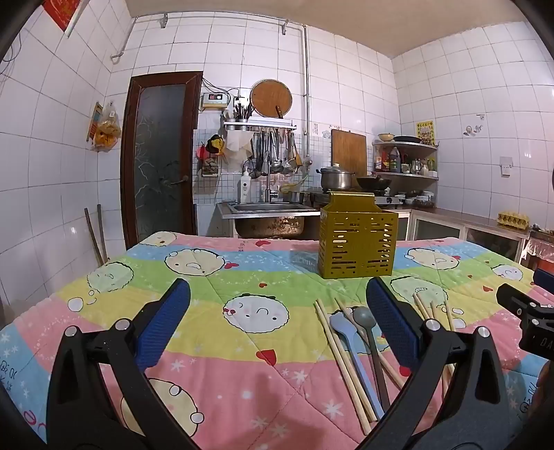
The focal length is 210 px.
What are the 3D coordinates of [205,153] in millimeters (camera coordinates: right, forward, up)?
(-529, 1465, 491)

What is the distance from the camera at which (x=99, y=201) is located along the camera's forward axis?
132.1cm

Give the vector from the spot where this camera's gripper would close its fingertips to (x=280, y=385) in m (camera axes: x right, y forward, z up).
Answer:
(0.004, 0.026, -0.121)

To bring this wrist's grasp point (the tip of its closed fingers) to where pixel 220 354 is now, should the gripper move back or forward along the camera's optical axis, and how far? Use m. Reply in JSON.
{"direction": "forward", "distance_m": 0.063}

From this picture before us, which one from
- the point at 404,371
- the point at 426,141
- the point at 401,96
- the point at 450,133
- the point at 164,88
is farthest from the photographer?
the point at 401,96

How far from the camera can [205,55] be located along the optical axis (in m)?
1.371

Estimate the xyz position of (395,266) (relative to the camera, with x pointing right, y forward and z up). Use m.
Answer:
(0.268, 0.426, -0.105)

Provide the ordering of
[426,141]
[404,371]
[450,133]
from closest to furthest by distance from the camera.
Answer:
[404,371] < [450,133] < [426,141]

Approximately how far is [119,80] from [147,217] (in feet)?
4.178

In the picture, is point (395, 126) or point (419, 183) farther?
point (395, 126)

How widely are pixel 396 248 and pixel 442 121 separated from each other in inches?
82.04

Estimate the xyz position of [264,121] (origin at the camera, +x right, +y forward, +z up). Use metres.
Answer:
(-0.102, 1.596, 0.795)

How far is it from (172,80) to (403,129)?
2.534m

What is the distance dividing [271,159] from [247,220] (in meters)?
0.620

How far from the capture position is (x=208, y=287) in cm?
34.0

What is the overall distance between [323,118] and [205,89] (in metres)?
1.085

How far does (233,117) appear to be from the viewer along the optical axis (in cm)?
151.2

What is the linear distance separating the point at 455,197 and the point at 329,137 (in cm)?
142.1

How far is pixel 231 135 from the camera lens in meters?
1.434

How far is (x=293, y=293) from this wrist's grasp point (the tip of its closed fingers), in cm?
22.6

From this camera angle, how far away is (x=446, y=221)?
1.244m

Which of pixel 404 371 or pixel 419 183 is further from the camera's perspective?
pixel 419 183

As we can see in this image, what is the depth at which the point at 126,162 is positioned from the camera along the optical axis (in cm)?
136.1

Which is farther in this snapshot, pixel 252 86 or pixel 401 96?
pixel 401 96

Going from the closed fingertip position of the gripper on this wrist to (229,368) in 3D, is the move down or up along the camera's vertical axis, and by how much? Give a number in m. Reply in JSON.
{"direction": "down", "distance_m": 0.116}

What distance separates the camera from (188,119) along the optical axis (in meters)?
1.459

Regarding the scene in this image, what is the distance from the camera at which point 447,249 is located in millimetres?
483
